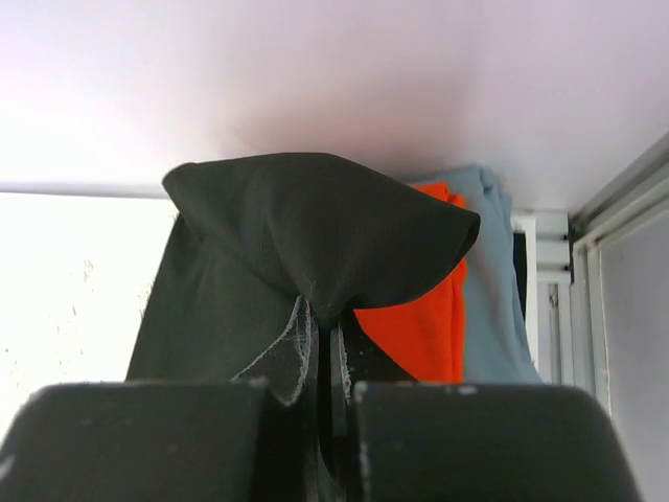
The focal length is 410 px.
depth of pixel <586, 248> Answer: Roughly 0.384 meters.
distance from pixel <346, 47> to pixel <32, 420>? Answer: Roughly 0.219 meters.
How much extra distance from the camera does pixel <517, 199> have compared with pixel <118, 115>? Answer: Roughly 0.070 meters.
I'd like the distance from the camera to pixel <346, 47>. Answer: Roughly 0.213 meters.
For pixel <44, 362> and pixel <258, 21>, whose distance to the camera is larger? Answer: Pixel <44, 362>.
